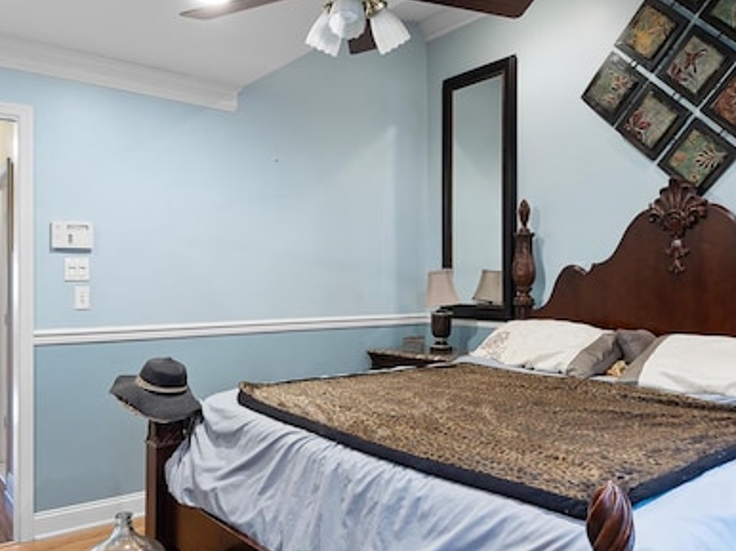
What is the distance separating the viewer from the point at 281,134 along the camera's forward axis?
3980 millimetres

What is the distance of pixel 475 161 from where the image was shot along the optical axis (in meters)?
4.28

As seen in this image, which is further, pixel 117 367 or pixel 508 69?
pixel 508 69

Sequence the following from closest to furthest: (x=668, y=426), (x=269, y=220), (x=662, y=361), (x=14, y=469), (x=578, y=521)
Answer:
(x=578, y=521) < (x=668, y=426) < (x=662, y=361) < (x=14, y=469) < (x=269, y=220)

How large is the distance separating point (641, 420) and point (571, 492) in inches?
31.6

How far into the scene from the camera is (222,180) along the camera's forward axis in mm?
3746

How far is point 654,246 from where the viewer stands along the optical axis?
3152 mm

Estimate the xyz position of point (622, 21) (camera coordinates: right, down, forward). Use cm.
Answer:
(135, -134, 341)

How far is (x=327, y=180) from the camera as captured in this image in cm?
418

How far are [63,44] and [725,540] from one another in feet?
10.8

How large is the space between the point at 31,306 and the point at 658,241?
3067mm

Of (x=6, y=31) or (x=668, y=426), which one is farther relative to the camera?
(x=6, y=31)

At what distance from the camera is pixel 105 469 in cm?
335

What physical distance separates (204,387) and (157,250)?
31.7 inches

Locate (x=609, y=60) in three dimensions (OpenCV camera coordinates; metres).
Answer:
(1.30, -1.15, 3.45)

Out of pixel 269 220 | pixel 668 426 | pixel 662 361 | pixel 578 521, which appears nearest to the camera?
pixel 578 521

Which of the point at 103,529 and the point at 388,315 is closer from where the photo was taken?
the point at 103,529

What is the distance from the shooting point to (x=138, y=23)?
9.40ft

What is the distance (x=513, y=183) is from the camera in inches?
156

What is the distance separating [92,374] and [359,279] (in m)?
1.73

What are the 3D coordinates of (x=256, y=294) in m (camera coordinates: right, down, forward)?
(-0.66, 0.12, 3.87)

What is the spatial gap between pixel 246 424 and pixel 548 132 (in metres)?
2.59

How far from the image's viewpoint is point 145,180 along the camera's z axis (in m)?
3.50
